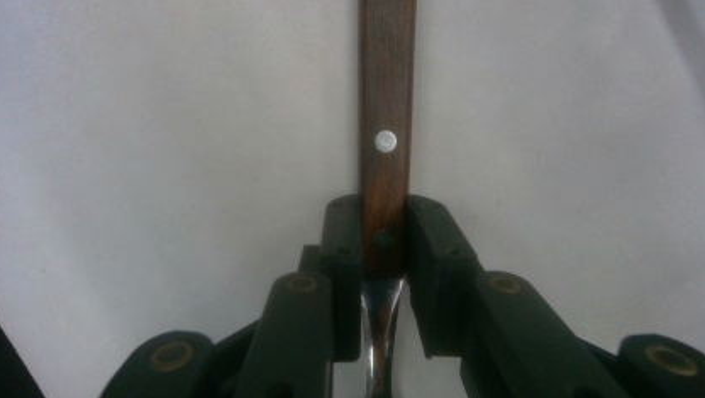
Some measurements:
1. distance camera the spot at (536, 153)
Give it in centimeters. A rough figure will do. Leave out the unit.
11
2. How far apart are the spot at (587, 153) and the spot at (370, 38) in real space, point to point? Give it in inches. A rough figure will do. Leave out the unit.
3
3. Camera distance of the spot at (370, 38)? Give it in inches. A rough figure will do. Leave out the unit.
3
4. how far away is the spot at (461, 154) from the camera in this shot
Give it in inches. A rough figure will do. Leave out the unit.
4
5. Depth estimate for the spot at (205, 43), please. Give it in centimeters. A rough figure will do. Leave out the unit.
11
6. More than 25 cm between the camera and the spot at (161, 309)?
nope
